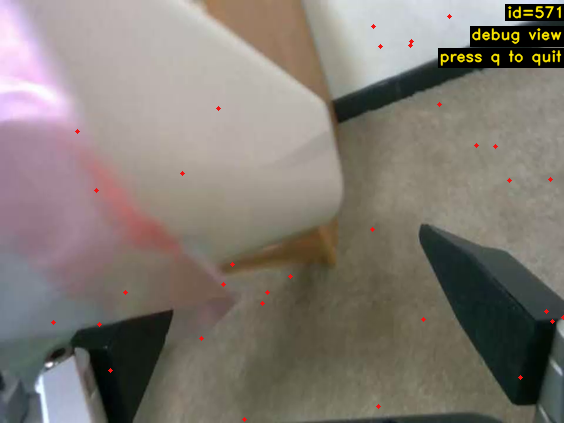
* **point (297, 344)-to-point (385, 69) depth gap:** 0.131m
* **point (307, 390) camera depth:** 0.485m
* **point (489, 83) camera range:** 0.596m
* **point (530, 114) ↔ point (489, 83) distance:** 0.099m
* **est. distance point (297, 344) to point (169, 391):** 0.304m
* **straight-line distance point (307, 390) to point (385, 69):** 0.545m
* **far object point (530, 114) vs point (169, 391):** point (169, 391)
